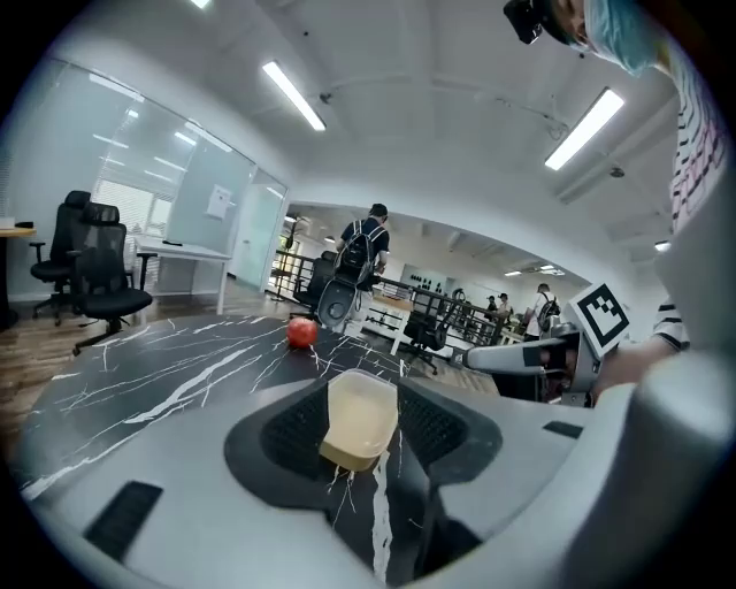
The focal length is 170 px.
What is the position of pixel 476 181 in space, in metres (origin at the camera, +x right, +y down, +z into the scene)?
(1.913, -1.988, 2.433)

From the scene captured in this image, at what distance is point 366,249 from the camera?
5.144 ft

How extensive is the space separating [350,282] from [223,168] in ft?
8.984

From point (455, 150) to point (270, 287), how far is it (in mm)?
4848

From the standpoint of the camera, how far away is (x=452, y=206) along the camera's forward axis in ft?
8.559

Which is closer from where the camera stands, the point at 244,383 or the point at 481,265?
the point at 244,383

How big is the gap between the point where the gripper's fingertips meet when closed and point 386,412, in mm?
234

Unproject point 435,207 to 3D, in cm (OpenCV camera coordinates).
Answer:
(116.3, -149.1, 268.9)

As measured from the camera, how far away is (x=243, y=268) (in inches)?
136.05

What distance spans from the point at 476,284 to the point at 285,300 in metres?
4.787

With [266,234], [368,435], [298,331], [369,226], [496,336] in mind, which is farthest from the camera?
[266,234]

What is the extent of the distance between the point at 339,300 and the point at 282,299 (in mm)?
2402

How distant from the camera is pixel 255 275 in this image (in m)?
3.429

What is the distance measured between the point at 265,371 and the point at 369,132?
4017 mm

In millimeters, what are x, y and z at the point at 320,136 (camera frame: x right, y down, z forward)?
(-939, -3167, 2702)

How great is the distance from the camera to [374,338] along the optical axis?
290.1cm

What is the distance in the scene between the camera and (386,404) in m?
0.293

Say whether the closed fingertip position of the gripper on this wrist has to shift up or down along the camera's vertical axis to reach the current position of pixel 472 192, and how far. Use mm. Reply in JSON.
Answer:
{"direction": "up", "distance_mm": 1816}

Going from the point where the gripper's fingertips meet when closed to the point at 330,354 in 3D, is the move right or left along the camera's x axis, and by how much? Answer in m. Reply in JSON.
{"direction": "left", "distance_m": 0.110}

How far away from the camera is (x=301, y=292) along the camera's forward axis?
2.517 meters

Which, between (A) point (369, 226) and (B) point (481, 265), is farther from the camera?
(B) point (481, 265)

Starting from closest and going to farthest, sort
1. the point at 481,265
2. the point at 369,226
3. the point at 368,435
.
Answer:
the point at 368,435
the point at 369,226
the point at 481,265

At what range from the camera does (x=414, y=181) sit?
107.80 inches

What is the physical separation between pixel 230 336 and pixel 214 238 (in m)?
2.918

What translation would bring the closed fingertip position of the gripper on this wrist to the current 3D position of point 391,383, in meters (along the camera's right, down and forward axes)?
(0.052, 0.169, 0.293)

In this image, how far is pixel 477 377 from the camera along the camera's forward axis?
227.7cm
